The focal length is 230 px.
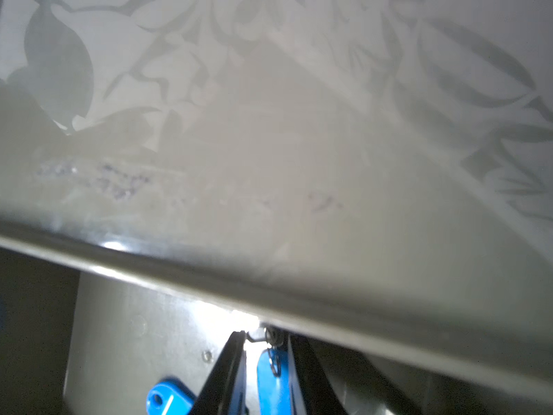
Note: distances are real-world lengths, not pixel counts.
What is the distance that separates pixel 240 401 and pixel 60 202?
8.6 cm

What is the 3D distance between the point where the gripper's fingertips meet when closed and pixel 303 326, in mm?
58

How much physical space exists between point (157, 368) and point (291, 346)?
0.288 ft

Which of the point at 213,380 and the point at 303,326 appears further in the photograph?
the point at 213,380

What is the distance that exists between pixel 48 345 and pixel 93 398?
0.128 feet

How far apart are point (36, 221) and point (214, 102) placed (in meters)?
0.066

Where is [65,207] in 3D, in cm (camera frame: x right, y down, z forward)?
(-6.3, 0.0, 6.8)

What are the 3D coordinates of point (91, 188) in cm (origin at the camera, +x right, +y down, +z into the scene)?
(-5.4, -0.5, 6.7)

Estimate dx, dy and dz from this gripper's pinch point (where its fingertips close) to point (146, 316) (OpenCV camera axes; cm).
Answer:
(-7.0, 0.5, 3.1)

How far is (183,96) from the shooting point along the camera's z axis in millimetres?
62

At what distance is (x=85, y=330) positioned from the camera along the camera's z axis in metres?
0.137

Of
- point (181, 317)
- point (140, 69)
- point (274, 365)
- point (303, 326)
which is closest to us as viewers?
point (303, 326)

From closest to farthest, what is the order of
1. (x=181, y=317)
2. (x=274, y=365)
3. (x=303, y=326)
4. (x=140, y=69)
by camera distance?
(x=303, y=326)
(x=140, y=69)
(x=274, y=365)
(x=181, y=317)

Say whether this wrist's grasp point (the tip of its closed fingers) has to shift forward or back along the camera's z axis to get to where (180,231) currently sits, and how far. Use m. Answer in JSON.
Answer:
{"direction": "back", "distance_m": 0.037}

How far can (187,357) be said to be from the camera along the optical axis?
0.119 meters

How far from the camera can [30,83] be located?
0.078 meters

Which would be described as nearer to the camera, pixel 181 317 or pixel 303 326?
pixel 303 326

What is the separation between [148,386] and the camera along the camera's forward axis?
12.5 centimetres

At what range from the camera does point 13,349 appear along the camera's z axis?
0.114m

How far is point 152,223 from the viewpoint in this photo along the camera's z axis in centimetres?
6.0

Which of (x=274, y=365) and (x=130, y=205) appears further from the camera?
(x=274, y=365)

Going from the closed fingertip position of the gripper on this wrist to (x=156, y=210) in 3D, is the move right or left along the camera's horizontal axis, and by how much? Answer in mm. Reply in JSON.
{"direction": "left", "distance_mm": 30}

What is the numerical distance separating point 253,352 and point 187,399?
0.046 metres

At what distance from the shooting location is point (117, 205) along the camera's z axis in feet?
0.208

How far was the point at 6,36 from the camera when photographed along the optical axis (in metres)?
0.082

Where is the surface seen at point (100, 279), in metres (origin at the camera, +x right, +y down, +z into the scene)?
(-0.105, 0.040, 0.136)

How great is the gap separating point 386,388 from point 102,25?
0.520ft
